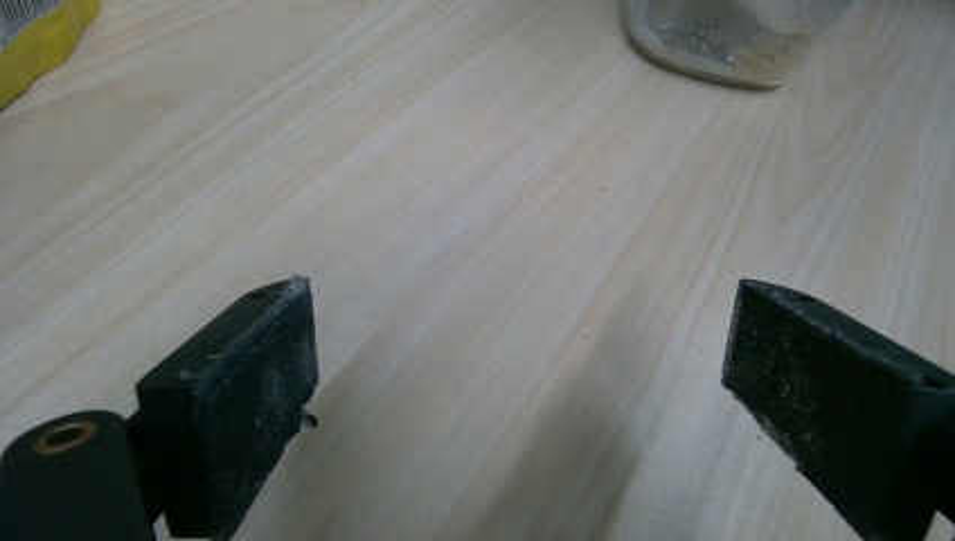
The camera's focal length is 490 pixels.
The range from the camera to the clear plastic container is 7.1 inches.
